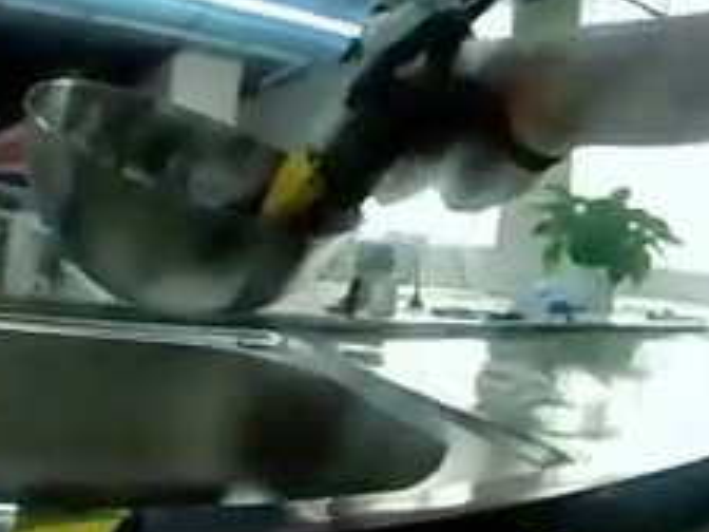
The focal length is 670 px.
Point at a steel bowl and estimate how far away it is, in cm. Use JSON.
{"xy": [147, 188], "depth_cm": 31.7}
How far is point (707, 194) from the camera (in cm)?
260.6
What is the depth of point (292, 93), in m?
4.688
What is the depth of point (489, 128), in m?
0.377
